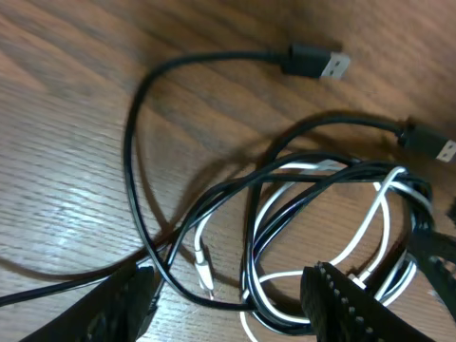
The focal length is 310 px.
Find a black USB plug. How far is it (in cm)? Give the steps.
Location: (313, 62)
Edge pixels: (313, 77), (317, 48)
Apparent size = √((317 - 313)² + (77 - 48)²) = 29 px
Actual size ≈ 1.5 cm
Distance = focal length × actual size / apparent size = 310 × 1.5 / 29 = 16.0 cm
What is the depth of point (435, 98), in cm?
18.9
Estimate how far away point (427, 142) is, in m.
0.193
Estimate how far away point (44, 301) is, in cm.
16.4
